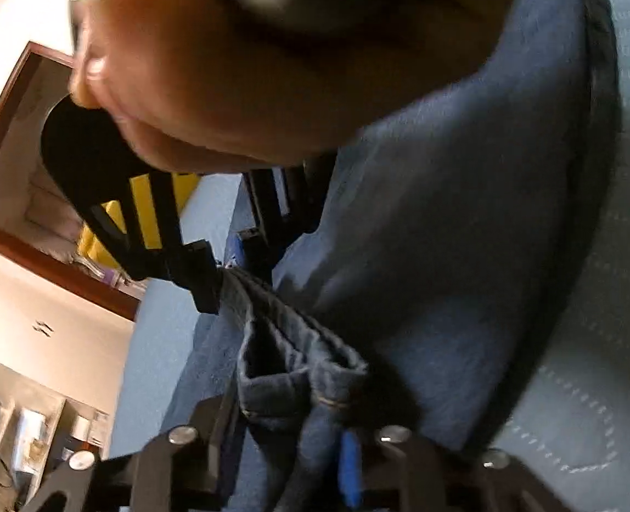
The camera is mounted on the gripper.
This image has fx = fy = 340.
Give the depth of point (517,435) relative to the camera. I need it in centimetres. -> Looks like 7 centimetres.
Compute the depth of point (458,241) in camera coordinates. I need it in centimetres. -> Its depth is about 12 centimetres.
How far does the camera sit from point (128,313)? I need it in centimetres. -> I'd say 236 centimetres.
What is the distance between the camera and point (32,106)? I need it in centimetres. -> The depth is 187 centimetres.
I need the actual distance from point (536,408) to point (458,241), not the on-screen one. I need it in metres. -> Straight line: 0.07 metres.
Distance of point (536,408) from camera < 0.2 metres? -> yes
